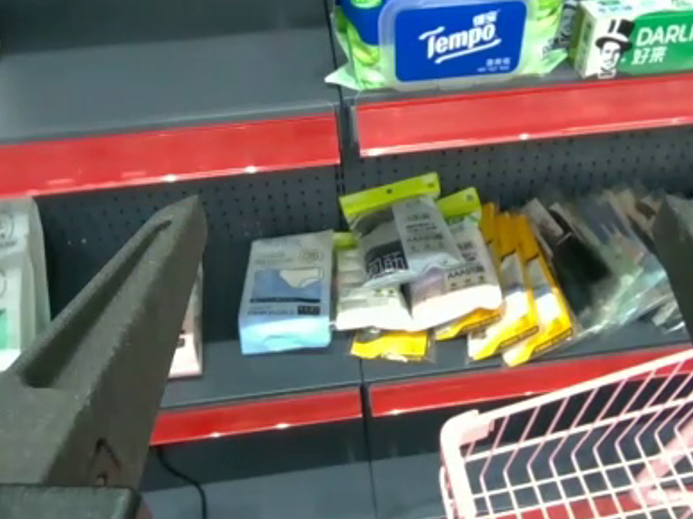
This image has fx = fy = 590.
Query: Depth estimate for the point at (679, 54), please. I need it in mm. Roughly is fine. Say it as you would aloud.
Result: four hundred forty-three millimetres
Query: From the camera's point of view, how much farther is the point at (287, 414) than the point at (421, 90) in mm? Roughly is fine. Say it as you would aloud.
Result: three hundred thirteen millimetres
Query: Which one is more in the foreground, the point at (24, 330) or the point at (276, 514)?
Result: the point at (24, 330)
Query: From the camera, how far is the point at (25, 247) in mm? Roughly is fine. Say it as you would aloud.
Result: eight hundred nine millimetres
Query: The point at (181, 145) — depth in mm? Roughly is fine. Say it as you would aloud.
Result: four hundred fifty-four millimetres
